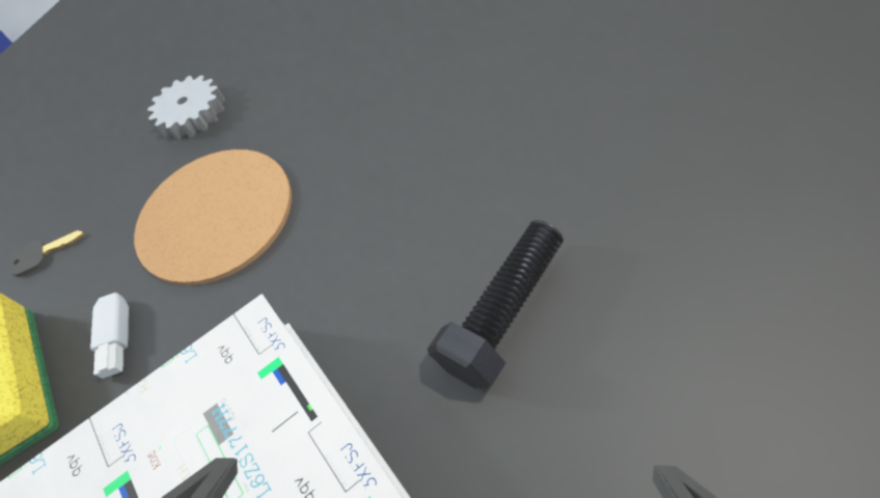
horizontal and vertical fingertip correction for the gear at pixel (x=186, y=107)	left 18.5 cm / up 10.0 cm
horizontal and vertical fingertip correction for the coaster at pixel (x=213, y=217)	left 14.5 cm / up 3.1 cm
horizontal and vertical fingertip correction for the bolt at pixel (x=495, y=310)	right 2.3 cm / up 0.0 cm
